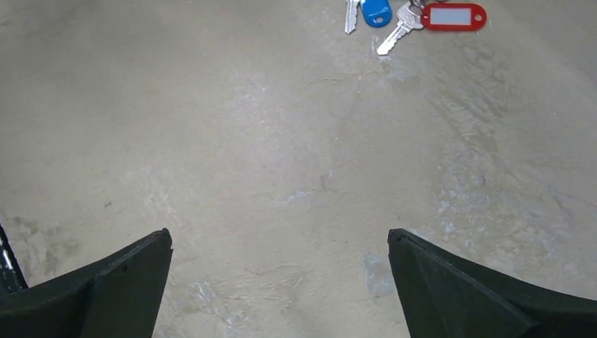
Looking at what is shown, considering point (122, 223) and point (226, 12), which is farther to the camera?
point (226, 12)

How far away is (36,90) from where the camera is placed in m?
0.346

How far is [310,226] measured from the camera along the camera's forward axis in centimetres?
28.3

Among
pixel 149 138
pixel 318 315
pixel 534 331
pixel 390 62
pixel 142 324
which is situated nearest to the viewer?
pixel 534 331

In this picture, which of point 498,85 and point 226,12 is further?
point 226,12

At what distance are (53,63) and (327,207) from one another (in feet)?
0.971

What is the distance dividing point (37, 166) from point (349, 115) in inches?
11.13

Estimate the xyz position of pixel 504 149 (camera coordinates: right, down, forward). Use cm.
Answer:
(14.7, -1.4, 27.2)

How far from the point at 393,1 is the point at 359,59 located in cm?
5.7

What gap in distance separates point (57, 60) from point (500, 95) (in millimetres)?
391

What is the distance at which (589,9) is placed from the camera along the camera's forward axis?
11.05 inches

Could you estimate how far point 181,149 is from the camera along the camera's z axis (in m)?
0.311

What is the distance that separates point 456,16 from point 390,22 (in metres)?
0.050

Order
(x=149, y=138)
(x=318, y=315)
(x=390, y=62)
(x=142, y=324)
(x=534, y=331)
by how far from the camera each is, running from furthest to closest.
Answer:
(x=149, y=138), (x=390, y=62), (x=318, y=315), (x=142, y=324), (x=534, y=331)

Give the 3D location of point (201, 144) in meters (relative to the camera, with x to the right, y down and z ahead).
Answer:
(-0.081, -0.020, 0.309)

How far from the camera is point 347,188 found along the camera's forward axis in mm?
284

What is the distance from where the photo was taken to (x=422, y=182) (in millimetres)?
277

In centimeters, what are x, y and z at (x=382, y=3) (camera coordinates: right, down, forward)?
(6.8, -13.4, 30.2)

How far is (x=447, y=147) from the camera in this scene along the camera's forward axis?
279mm

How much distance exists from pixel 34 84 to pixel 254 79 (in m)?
0.220

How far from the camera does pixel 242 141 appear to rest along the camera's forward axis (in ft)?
0.996

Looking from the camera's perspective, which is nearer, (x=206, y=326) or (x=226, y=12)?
(x=206, y=326)

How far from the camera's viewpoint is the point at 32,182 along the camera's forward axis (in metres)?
0.328
